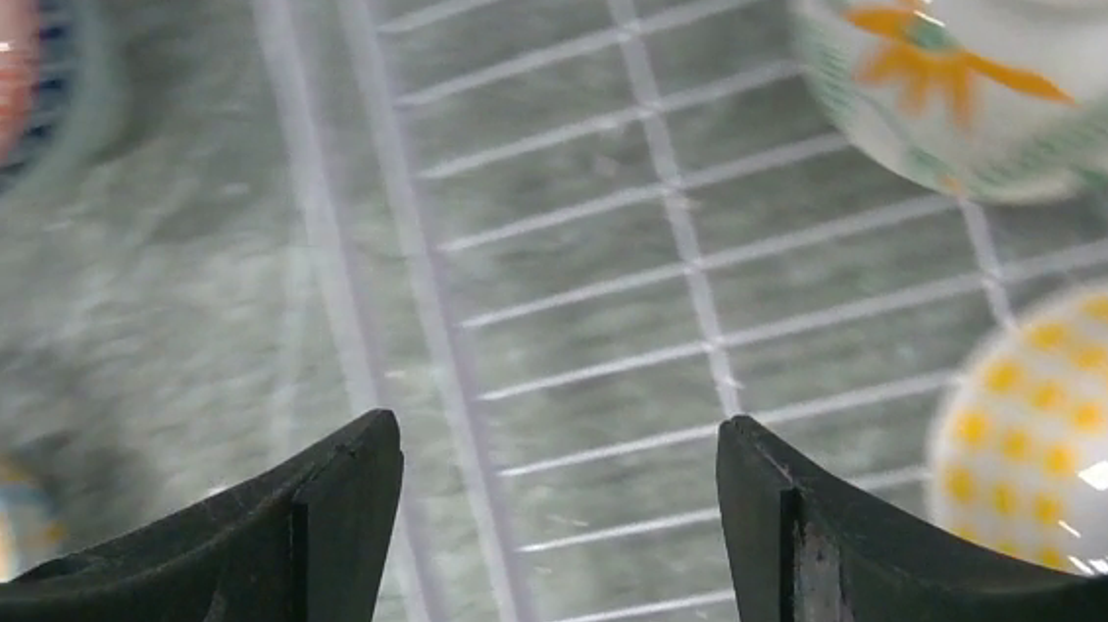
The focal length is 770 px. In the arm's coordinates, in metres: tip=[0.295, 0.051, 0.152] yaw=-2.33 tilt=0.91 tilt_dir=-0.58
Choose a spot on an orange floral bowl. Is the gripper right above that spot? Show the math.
Orange floral bowl: pixel (997, 20)
Spot straight below the gripper: (663, 381)
Offset right in the image ~ 0.090 m
Offset up in the image ~ 0.091 m
Image right, in the arm's axes = (cos(yaw), sin(yaw)) = (cos(-2.33), sin(-2.33)) = (-0.688, -0.725)
Image up, in the arm's axes = (-sin(yaw), cos(yaw)) = (0.725, -0.688)
Move = offset right * image right + offset up * image up = 0.090 * (-0.688, -0.725) + 0.091 * (0.725, -0.688) = (0.004, -0.128) m
Target = tip + move = (0.295, 0.051) + (0.004, -0.128) = (0.299, -0.077) m
Length of the move = sqrt(0.004**2 + (-0.128)**2) = 0.128 m
Lined up (within 0.02 m)? 0.128 >= 0.02, so no
